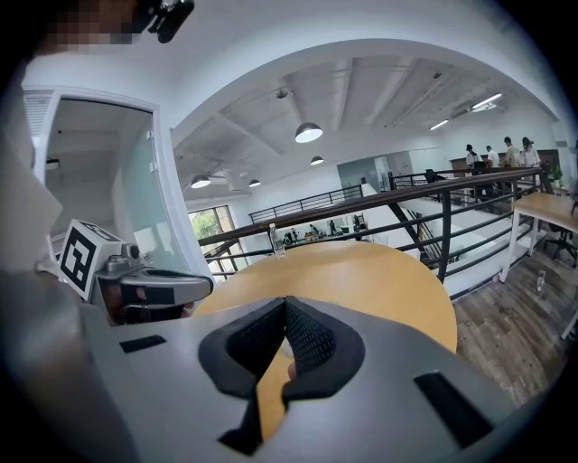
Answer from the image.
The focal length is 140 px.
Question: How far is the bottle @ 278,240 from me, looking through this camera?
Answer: 0.85 meters

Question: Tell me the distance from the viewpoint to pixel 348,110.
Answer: 3.59 meters

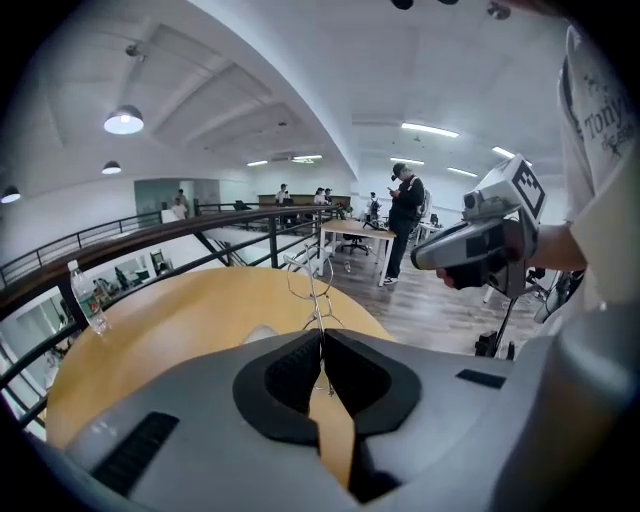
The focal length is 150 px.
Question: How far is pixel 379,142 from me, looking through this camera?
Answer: 4.34 meters

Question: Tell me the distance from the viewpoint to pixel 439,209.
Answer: 4.81 meters

